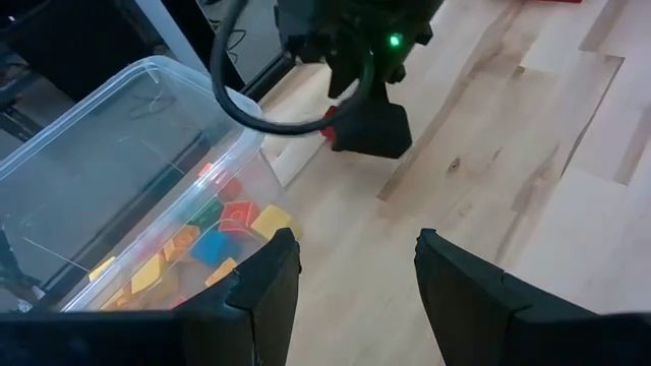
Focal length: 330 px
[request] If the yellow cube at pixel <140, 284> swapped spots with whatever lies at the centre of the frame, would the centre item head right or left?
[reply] left
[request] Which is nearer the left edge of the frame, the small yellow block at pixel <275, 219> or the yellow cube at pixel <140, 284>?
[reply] the yellow cube
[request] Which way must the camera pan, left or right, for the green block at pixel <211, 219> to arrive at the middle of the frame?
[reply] left
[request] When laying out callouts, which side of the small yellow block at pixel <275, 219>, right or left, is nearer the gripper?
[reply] right
